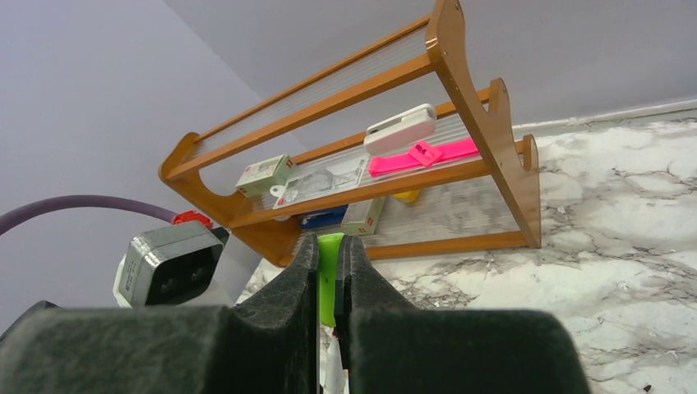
The surface at x=84, y=50 is how far from the camera (m)? Answer in JSON. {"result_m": 0.62}
I want the one farther from the camera, the surface at x=473, y=90 or the surface at x=410, y=97. Answer in JSON. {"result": "surface at x=410, y=97"}
Looking at this photo, what's the depth of the surface at x=140, y=119 (m)? Answer in JSON. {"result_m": 0.68}
Distance of the surface at x=62, y=38 from camera < 1.3 m? Answer in JSON. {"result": true}
Is the surface at x=140, y=42 nearer the camera than the surface at x=525, y=262 is? Answer in JSON. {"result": false}
